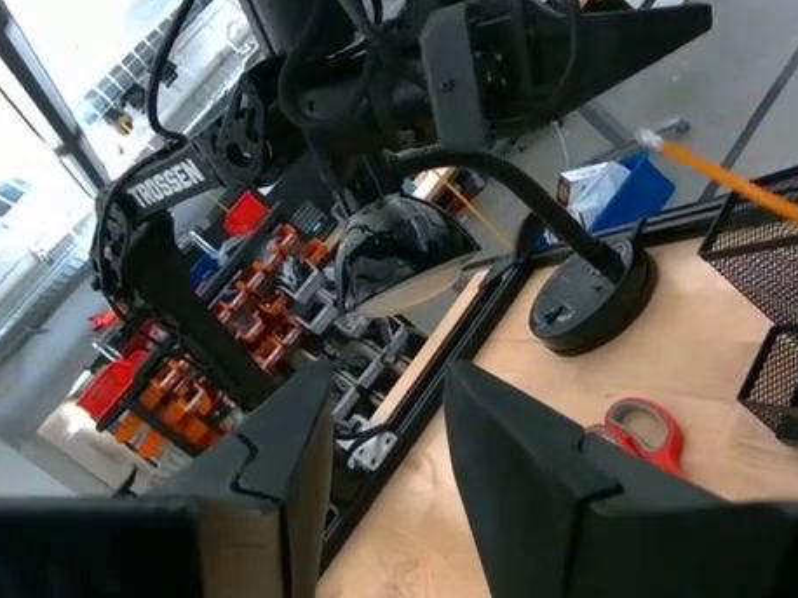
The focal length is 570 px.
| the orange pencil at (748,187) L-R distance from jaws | 215 mm right |
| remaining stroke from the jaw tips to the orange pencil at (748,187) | 208 mm |
